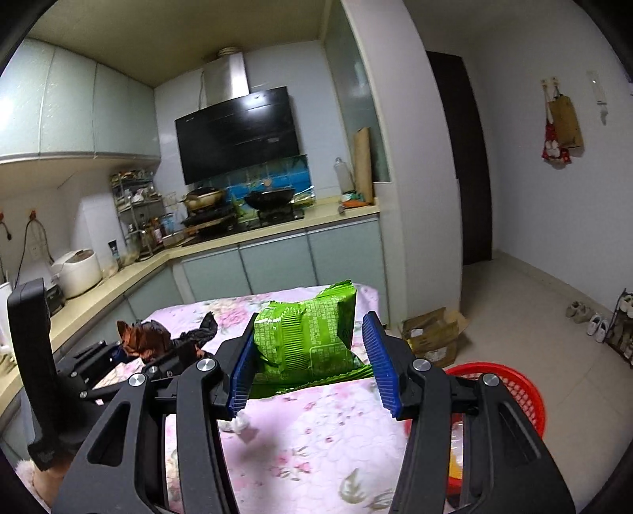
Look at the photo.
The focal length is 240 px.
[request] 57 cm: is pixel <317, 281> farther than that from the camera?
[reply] yes
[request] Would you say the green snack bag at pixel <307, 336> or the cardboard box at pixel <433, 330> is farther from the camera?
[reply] the cardboard box
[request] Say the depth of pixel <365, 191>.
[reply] approximately 122.7 cm
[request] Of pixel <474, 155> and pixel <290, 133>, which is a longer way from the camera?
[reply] pixel <474, 155>
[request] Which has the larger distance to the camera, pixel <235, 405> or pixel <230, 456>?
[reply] pixel <230, 456>
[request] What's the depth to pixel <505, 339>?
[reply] approximately 101.7 cm
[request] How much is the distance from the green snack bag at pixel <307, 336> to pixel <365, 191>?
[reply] approximately 122.6 cm
